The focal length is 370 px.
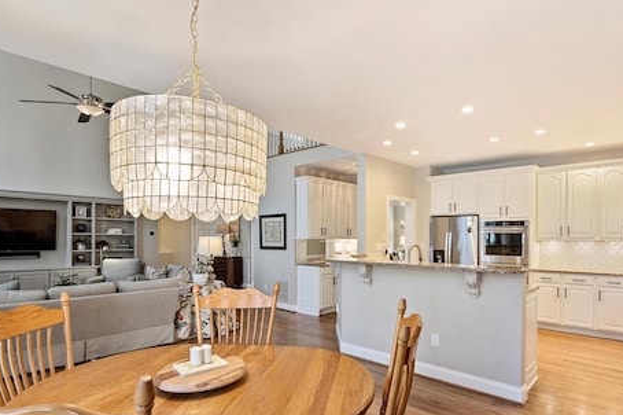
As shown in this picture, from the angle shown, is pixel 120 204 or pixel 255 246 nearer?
pixel 255 246

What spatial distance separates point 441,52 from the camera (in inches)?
100

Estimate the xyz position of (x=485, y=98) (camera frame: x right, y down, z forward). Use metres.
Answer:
(1.59, -0.99, 3.28)

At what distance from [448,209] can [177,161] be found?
17.3 ft

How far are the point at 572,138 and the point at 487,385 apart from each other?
3.34 meters

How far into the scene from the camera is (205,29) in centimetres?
245

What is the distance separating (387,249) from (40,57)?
461 cm

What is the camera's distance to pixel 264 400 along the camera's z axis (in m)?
1.36

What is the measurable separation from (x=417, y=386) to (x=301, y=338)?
80.4 inches

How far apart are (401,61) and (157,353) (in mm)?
2434

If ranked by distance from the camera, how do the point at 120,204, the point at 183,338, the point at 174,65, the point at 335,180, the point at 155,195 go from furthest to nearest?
the point at 120,204, the point at 335,180, the point at 183,338, the point at 174,65, the point at 155,195

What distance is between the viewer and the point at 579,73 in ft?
8.89

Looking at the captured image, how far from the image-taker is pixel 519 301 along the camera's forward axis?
284 centimetres

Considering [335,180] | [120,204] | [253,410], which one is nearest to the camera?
[253,410]

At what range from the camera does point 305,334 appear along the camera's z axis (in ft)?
16.7

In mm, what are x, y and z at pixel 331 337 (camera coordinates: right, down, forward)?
(290, 1760, 4862)

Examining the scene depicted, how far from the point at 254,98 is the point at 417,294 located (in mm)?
2420

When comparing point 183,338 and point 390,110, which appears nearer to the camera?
point 390,110

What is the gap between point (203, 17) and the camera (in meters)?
2.32

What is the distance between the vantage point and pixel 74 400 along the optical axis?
1.40 meters

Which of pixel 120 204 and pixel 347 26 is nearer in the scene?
pixel 347 26

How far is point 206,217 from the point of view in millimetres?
1863

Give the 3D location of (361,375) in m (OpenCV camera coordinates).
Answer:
(0.23, 0.75, 1.57)
